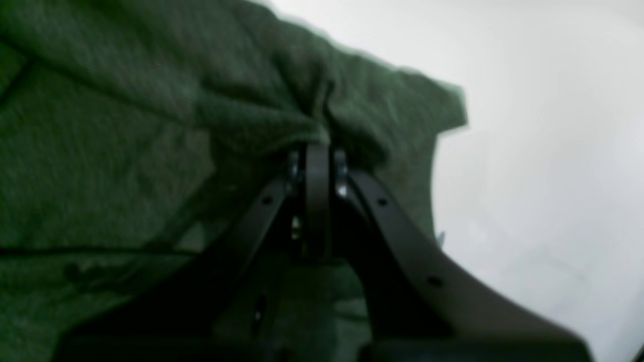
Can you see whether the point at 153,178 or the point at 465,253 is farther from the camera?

The point at 465,253

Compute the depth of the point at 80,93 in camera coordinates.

103 mm

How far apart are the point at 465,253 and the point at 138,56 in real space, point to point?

195 mm

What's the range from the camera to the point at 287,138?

112 mm

